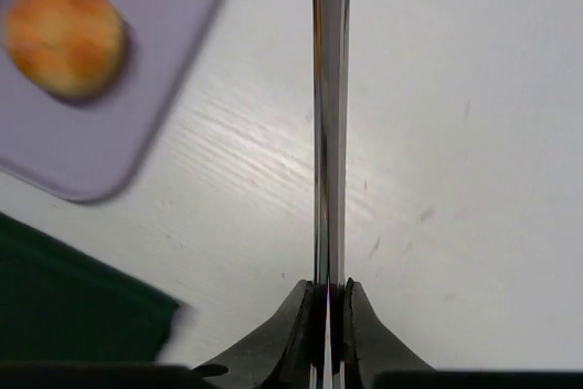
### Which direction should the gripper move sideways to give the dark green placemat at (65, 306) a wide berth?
right

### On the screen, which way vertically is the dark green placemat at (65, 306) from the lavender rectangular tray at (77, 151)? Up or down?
down

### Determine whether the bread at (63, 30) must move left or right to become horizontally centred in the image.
right

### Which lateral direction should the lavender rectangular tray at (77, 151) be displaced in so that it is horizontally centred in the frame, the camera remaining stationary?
right

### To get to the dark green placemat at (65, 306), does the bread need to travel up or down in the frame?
down

